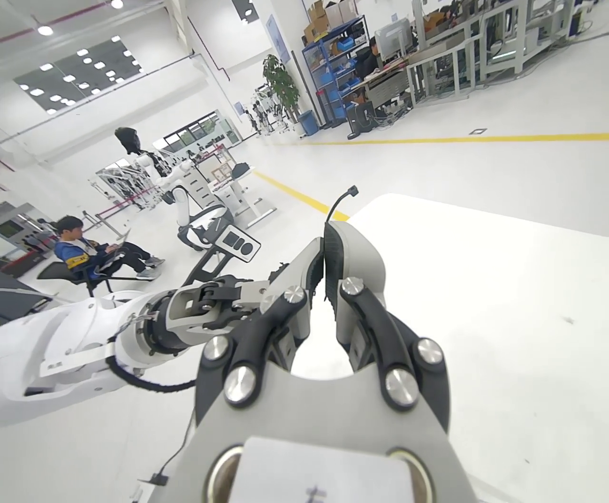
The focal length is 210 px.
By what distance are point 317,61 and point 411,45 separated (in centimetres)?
172.4

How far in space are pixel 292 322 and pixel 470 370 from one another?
34.4cm

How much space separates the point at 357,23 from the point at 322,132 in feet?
6.389

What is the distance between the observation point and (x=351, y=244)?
10.2 centimetres

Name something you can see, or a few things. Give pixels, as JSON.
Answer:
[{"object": "zip tie", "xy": [339, 202]}]

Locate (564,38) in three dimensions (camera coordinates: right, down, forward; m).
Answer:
(3.445, -2.799, 2.971)

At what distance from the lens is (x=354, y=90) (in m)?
3.690

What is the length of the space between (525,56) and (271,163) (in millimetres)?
4313

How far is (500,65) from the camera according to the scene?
2.972 m

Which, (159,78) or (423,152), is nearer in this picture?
(423,152)

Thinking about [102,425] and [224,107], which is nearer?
[102,425]

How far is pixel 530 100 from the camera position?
2.241 meters

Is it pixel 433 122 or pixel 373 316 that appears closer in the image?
pixel 373 316

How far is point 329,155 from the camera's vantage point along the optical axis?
3585mm

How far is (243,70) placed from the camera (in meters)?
5.650

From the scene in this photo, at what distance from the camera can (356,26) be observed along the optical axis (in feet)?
13.015

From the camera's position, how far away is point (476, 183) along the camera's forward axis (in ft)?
5.439

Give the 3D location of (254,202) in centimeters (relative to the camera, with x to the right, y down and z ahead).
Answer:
(-106.0, -51.5, 330.0)
